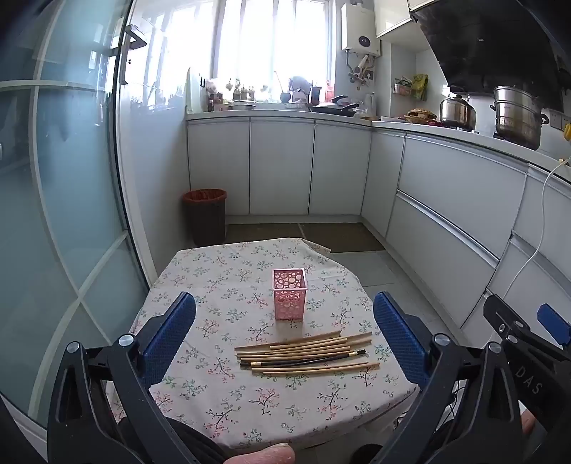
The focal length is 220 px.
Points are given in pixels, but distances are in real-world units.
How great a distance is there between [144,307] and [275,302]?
0.352 m

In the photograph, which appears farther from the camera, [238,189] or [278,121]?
[238,189]

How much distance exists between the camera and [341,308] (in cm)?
52.4

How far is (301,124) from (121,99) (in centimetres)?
106.4

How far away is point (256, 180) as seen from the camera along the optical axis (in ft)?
4.467

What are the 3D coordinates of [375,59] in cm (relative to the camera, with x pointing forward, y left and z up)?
(138.5, -80.2, 156.2)

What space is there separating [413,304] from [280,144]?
1148mm

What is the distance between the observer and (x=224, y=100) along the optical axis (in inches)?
60.73

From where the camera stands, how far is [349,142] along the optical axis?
51.24 inches

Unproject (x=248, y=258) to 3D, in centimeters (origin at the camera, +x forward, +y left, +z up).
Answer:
(69.9, 12.1, -8.1)

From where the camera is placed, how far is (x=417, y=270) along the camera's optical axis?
36.07 inches

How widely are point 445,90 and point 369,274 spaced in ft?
4.752

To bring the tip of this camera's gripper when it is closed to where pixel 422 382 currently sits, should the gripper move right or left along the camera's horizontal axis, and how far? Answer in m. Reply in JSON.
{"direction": "right", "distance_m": 0.052}

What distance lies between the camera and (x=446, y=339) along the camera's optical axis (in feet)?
0.208

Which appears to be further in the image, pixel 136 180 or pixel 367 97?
pixel 367 97

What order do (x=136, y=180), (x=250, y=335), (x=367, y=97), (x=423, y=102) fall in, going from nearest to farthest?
(x=250, y=335) → (x=136, y=180) → (x=423, y=102) → (x=367, y=97)

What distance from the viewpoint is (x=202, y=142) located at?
1.202 m

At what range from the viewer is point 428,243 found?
84.6 cm

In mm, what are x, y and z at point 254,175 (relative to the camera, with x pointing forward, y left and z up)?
(1346, 194, 363)

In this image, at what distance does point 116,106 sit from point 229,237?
1070mm

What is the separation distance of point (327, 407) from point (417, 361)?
343mm

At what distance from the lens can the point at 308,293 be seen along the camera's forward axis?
57.5 cm

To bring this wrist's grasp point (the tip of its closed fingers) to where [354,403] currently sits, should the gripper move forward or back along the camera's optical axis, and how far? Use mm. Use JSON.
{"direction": "forward", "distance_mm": 165}

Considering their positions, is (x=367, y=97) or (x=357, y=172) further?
(x=367, y=97)

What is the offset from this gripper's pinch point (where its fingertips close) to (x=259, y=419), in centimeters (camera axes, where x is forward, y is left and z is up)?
(13.9, 4.4, -27.8)

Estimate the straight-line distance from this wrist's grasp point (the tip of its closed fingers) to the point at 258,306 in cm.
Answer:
42.8

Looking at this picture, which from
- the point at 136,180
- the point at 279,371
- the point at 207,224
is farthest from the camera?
the point at 207,224
